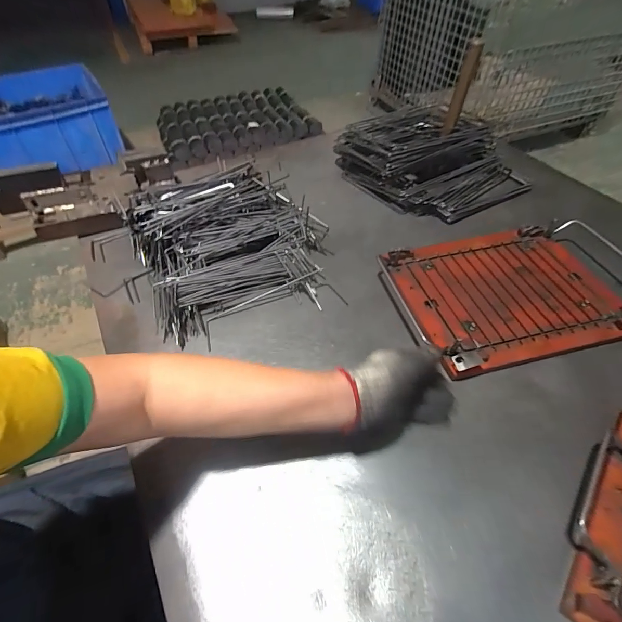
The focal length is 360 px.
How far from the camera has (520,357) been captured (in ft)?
1.616

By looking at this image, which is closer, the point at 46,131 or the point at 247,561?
the point at 247,561

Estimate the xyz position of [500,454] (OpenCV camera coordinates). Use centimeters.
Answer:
(21.6, 16.5, 41.8)

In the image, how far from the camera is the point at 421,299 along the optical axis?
1.823 feet

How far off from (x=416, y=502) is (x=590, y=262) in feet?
1.755

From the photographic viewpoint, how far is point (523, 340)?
1.672ft

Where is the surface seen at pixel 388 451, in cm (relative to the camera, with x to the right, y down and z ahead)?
(8.8, 16.2, 41.3)

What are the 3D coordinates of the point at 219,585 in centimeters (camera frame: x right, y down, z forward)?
(-8.8, 26.3, 33.2)

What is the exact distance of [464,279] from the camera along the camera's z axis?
588mm

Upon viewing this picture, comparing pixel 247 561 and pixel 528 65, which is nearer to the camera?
pixel 247 561

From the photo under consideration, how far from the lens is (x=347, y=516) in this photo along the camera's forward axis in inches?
14.48

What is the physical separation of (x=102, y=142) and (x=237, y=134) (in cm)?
69.3

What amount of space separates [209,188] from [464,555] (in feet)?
2.151

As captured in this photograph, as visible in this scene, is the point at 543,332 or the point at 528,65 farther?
the point at 528,65

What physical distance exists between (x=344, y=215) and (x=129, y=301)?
1.386ft

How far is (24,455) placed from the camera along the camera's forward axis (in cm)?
22.6

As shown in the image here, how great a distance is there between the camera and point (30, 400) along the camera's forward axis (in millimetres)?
217

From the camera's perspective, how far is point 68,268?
1.604m

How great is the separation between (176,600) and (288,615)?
10.5 cm

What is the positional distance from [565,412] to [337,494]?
0.309m

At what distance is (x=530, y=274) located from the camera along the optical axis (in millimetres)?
598

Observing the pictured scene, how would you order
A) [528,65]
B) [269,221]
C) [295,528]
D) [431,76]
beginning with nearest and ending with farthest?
[295,528] → [269,221] → [528,65] → [431,76]

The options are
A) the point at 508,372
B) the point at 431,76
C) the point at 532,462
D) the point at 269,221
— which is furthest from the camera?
the point at 431,76
